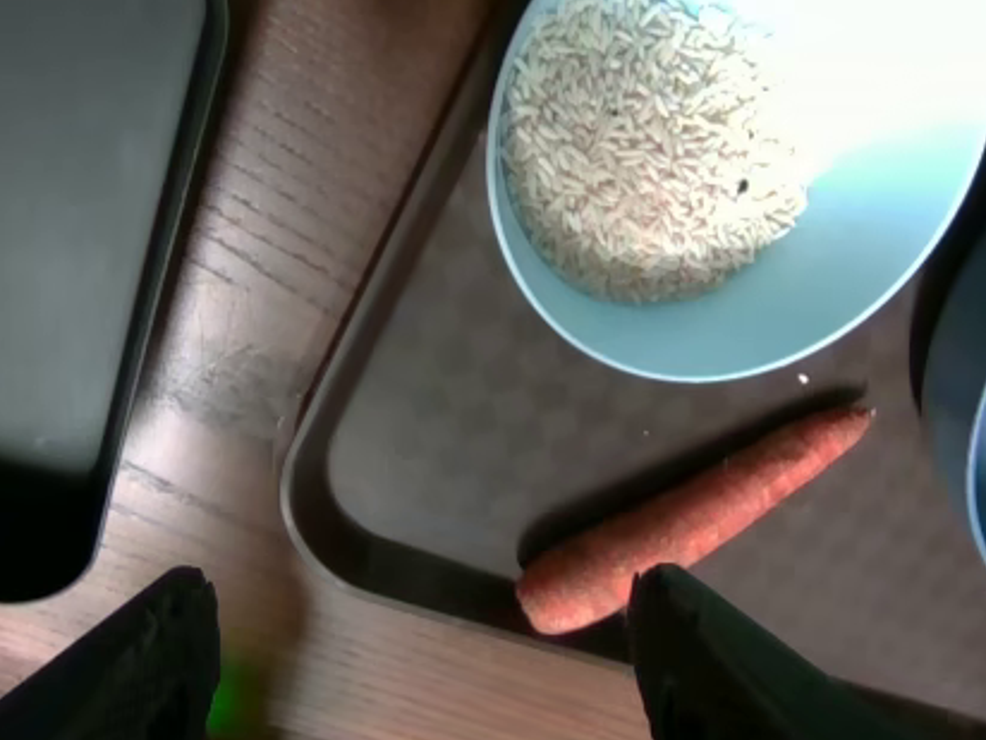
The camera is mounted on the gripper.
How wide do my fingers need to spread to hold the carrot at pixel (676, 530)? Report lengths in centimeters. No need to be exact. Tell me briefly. Roughly 2 centimeters.
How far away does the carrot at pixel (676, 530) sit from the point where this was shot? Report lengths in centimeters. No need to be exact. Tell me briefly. The depth is 25 centimeters.
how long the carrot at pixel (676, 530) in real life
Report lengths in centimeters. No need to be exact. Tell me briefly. 13 centimeters.
